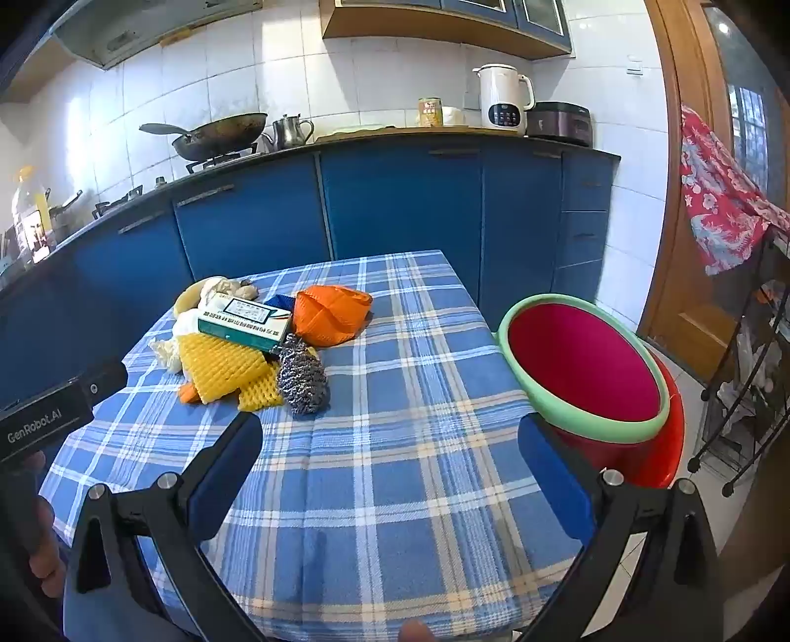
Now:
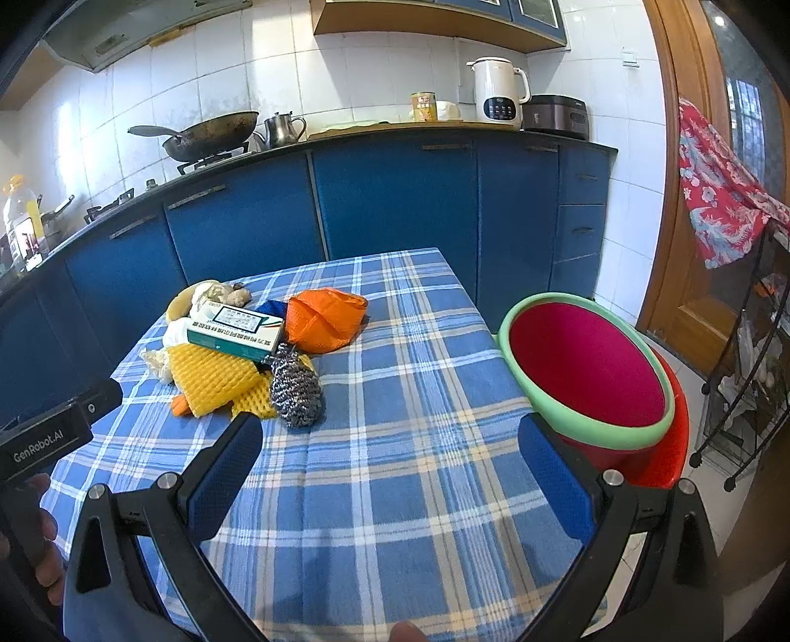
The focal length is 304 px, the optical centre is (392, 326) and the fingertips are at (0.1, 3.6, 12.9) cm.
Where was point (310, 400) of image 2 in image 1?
[316, 387]
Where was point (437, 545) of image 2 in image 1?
[435, 527]
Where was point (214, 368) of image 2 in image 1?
[223, 356]
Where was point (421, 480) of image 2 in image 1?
[421, 465]
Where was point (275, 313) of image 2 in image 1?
[283, 307]
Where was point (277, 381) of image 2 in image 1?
[285, 368]
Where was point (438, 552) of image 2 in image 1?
[436, 533]
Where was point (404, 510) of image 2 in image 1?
[403, 493]
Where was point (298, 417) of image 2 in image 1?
[304, 403]
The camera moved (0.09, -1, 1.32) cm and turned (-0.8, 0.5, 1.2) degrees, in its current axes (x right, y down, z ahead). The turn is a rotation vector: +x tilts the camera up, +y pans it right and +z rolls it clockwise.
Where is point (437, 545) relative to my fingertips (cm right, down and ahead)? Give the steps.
Match in image 1: (435, 527)
Lens distortion: too large to triangulate
Estimated depth ≈ 14.6 cm
Right of the camera ≈ 2.7 cm
Down from the camera ≈ 13.1 cm
Offset = (right, down, depth) − fingertips = (2.7, 13.1, 14.6) − (0.1, 3.6, 12.9) = (2.6, 9.5, 1.7) cm
Would the fingertips close on that exact spot? no
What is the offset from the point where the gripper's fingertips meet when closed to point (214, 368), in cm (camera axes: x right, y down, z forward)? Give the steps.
Match in image 1: (223, 356)
Lens distortion: too large to triangulate
Estimated depth ≈ 24.1 cm
Right of the camera ≈ -16.3 cm
Down from the camera ≈ 3.8 cm
Offset = (right, down, depth) − fingertips = (-16.3, 3.8, 24.1) − (0.1, 3.6, 12.9) = (-16.4, 0.2, 11.2) cm
Would the fingertips close on that exact spot? no
